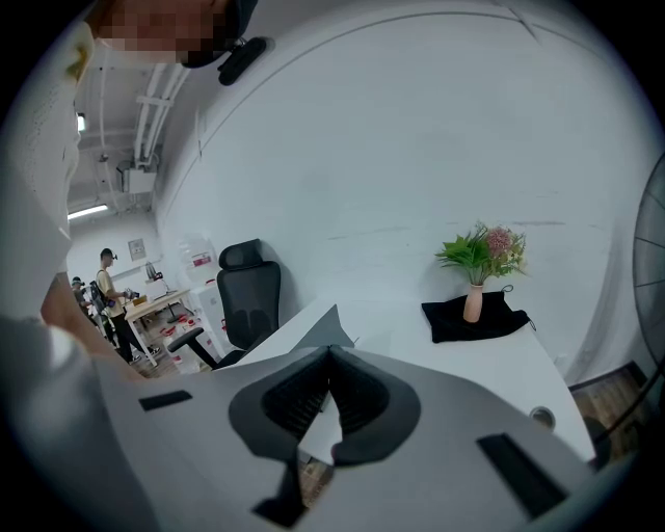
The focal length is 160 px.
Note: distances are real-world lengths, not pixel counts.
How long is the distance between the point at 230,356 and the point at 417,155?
143.5 centimetres

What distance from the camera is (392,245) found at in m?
0.573

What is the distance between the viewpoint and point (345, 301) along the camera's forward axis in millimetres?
720

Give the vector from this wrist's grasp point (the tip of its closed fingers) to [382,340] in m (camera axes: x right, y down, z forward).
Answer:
(0.160, 0.162, 0.333)

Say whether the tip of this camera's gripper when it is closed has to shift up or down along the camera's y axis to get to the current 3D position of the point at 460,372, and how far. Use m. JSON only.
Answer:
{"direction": "down", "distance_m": 0.185}

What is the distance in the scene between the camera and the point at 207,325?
1.173 m

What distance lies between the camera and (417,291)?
0.575 meters

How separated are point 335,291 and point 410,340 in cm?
41.6

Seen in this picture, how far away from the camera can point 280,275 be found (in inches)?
32.64

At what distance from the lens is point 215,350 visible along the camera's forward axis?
1.349m

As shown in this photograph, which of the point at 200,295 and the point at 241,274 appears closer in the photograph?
the point at 241,274

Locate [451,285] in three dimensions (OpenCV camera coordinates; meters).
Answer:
(0.447, 0.060, 0.507)

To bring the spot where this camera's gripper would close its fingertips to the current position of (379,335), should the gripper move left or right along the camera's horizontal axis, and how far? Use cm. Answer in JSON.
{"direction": "right", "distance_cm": 15.7}

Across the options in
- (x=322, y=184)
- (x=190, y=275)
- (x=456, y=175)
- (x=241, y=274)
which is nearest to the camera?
(x=456, y=175)

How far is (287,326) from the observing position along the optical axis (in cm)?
59.6

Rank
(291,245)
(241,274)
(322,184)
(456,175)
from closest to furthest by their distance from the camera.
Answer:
1. (456,175)
2. (322,184)
3. (291,245)
4. (241,274)

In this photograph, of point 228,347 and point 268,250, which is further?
point 228,347

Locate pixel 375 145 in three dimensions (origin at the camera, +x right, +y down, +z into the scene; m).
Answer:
(0.160, -0.456, 0.483)

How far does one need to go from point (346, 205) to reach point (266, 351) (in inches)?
24.29

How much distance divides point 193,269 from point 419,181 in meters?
1.657

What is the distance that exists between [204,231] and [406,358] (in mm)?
1774

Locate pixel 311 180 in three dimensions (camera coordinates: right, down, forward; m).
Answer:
(-0.094, -0.395, 0.638)

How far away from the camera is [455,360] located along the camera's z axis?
0.979 ft

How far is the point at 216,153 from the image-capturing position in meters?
0.881

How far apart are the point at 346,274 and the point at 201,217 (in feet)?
4.963

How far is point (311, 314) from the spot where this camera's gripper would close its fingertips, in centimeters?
58.2

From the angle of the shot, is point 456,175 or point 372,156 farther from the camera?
point 372,156
